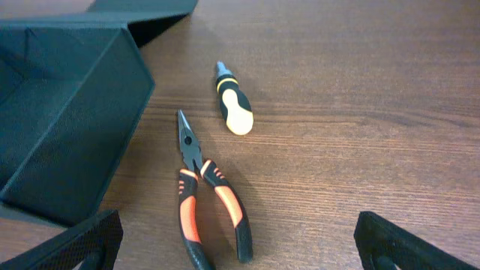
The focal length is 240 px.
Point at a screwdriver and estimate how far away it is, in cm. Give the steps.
Pixel: (235, 109)
Endpoints: (219, 104), (242, 92)
Span in pixels = √((242 − 219)² + (104 − 92)²) = 26 px
Physical span ≈ 2.6 cm
Distance from the camera = focal length × physical span ÷ span in pixels = 240 × 2.6 ÷ 26 = 24.0 cm
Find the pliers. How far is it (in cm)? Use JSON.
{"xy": [211, 173], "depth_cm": 21.3}
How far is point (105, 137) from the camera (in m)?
0.23
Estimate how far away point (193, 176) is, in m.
0.21
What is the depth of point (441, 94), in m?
0.26
